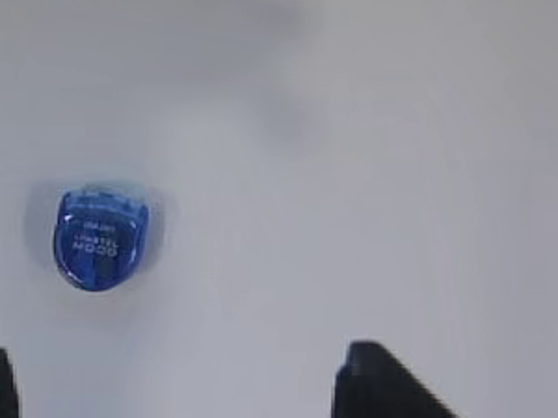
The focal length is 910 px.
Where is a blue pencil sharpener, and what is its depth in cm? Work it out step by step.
Position in the image: (103, 223)
Endpoints: (90, 291), (109, 189)
Size in pixels = √((109 - 90)² + (291 - 189)²) = 104 px
Physical size ≈ 4.4 cm
Depth = focal length · physical size / size in pixels = 910 · 4.4 / 104 = 38.5 cm
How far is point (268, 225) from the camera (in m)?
0.39
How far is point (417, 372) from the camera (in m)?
0.38
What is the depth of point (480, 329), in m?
0.38
